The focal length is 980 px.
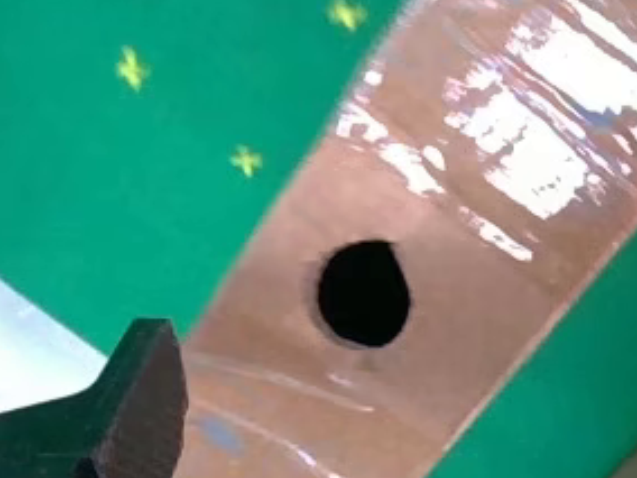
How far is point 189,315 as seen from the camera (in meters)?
0.483

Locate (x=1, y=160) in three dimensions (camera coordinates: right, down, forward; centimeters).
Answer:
(-14.9, -3.7, 48.8)

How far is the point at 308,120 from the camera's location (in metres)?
0.434

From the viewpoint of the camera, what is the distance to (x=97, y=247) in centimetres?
48.6

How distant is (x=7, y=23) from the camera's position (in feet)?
1.523

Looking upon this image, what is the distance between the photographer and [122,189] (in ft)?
1.551

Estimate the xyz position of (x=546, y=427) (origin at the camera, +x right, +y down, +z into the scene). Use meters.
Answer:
(0.107, 0.088, 0.445)

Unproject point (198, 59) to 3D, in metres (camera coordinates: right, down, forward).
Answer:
(-0.051, -0.078, 0.442)

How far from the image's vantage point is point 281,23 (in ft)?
1.394

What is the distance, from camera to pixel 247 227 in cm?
45.9

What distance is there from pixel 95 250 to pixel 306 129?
0.126 meters

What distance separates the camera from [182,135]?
455mm

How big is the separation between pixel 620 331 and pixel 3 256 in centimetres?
30.1

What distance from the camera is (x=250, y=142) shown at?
0.446m
